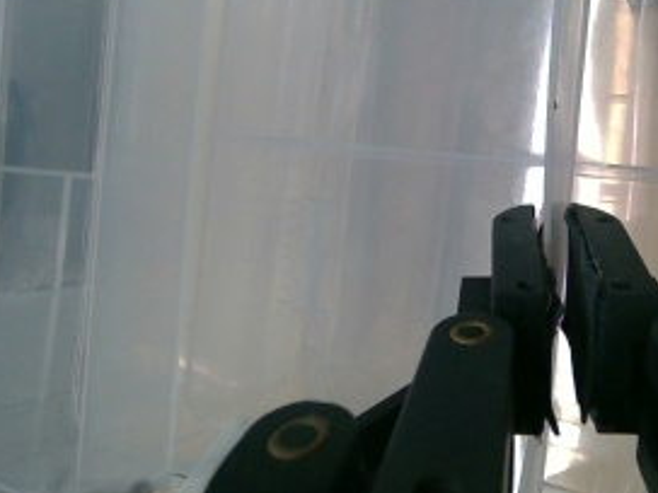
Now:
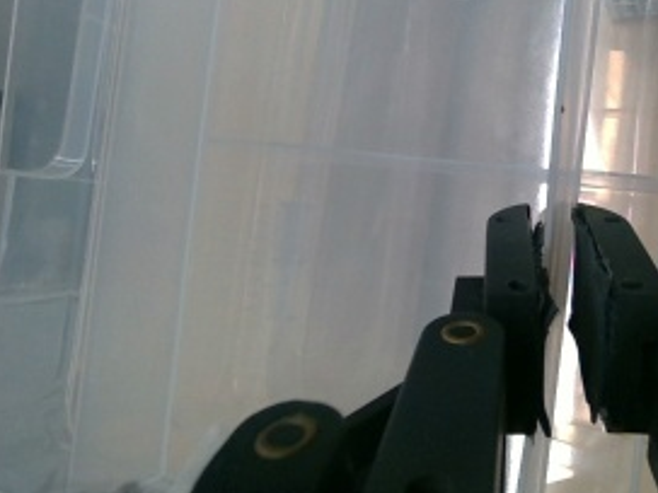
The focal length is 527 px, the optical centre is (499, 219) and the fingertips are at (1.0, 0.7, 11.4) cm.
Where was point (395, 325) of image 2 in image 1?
[415, 317]
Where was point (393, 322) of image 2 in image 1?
[413, 314]
